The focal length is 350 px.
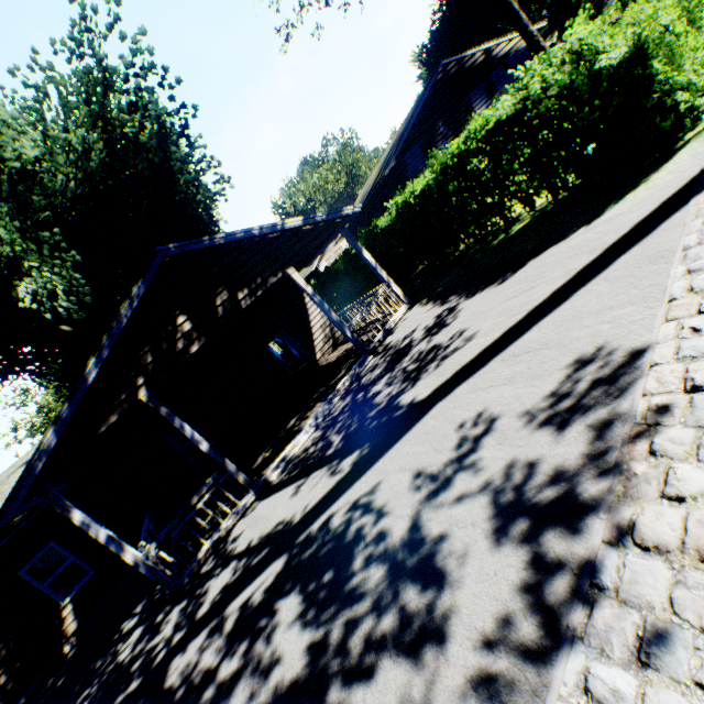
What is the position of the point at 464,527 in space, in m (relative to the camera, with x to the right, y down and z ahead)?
(1.15, 1.78, 3.58)

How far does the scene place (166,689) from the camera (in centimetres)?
525

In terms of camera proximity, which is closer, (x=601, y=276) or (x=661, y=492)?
(x=661, y=492)

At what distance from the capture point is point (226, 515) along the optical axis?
29.8 ft

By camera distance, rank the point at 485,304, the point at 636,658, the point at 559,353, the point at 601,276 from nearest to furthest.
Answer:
1. the point at 636,658
2. the point at 559,353
3. the point at 601,276
4. the point at 485,304

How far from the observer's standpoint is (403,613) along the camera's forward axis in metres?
3.34

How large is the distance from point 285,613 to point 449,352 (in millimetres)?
5048

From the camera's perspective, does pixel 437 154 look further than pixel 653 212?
Yes

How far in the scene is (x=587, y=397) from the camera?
12.1 ft

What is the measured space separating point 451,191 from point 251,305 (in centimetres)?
678

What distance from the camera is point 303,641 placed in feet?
13.1

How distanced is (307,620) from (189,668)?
2.61m

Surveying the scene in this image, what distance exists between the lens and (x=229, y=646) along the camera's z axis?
16.2 ft

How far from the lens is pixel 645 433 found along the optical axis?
2.96m

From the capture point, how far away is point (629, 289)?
4520 millimetres

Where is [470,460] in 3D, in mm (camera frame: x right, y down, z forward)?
(1432, 1312, 4262)

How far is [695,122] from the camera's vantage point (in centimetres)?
643

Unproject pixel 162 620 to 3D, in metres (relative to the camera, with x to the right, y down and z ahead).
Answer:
(-3.90, 5.53, 7.24)

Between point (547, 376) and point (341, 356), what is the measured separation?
9641 mm

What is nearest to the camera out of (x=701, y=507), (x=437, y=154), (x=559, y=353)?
(x=701, y=507)

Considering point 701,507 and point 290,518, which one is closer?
point 701,507

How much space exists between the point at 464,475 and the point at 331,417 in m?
5.49

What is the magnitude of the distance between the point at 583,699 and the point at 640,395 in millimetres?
2419
